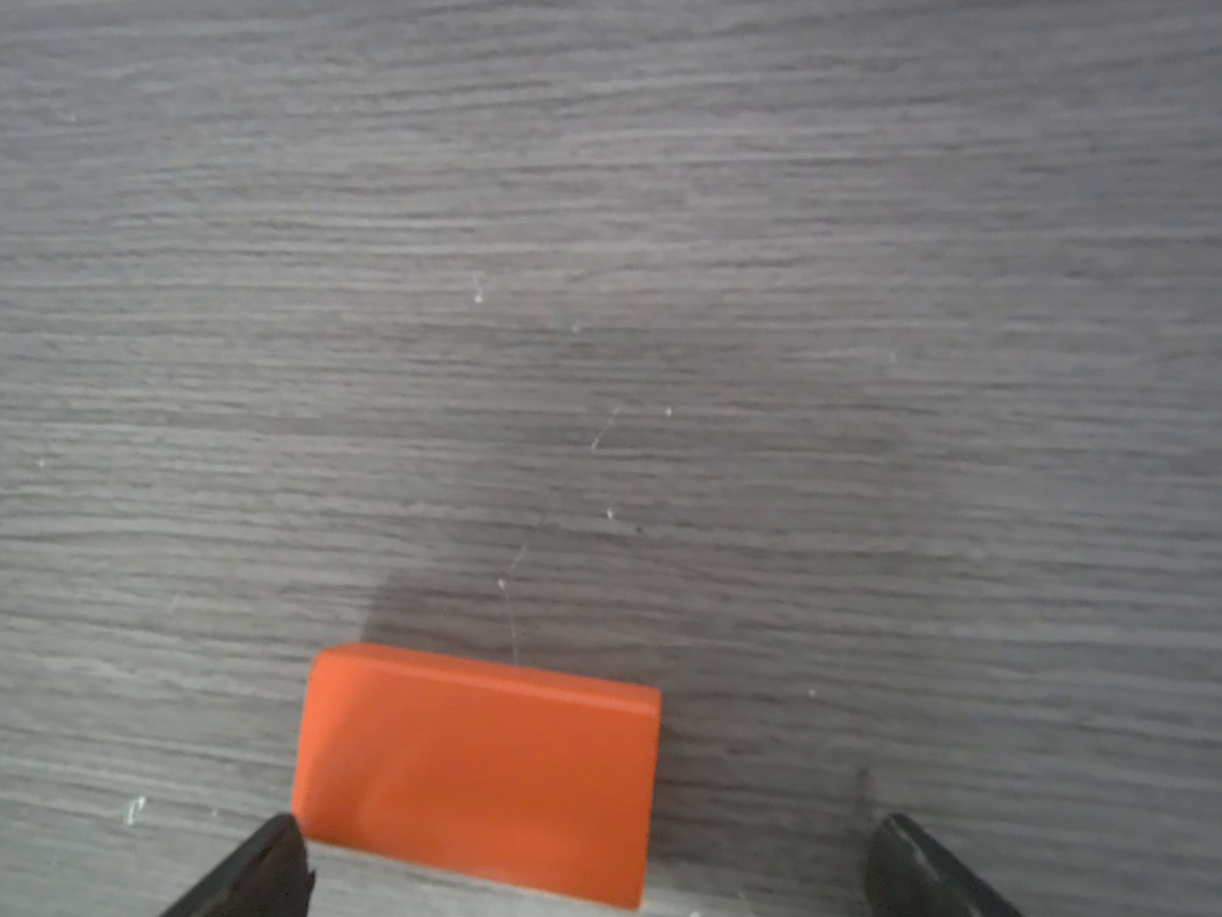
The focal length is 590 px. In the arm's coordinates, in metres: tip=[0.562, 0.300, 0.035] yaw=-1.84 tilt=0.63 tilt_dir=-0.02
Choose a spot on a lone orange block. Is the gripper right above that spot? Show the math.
Lone orange block: pixel (474, 774)
Going straight down, the gripper lands at: (603, 841)
Gap right in the picture ≈ -0.018 m
Gap up in the picture ≈ 0.010 m
Picture right, in the arm's axes = (cos(yaw), sin(yaw)) = (cos(-1.84), sin(-1.84)) = (-0.266, -0.964)
Picture up, in the arm's axes = (-sin(yaw), cos(yaw)) = (0.964, -0.266)
Move = gap right * picture right + gap up * picture up = -0.018 * (-0.266, -0.964) + 0.010 * (0.964, -0.266) = (0.014, 0.015) m
Goal = tip + move = (0.562, 0.300) + (0.014, 0.015) = (0.576, 0.315) m
Length of the move = sqrt(0.014^2 + 0.015^2) = 0.021 m
Lined up (within 0.02 m)? 0.021 >= 0.02, so no
